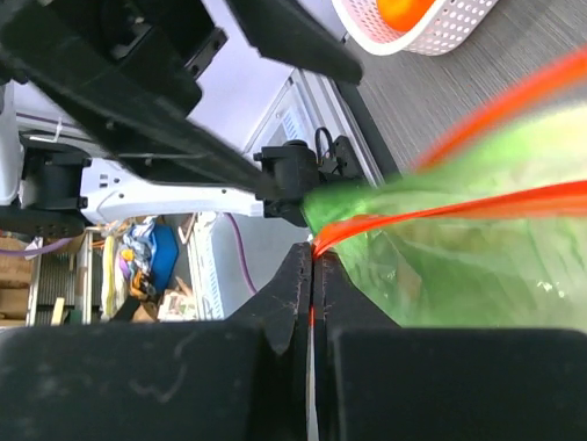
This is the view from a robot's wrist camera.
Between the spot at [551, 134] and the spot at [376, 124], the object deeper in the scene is the spot at [376, 124].
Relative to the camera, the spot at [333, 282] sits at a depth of one hundred four millimetres.
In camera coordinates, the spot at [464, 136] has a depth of four hundred sixty-nine millimetres.
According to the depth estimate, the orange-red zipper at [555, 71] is three hundred ninety-one millimetres from the camera.
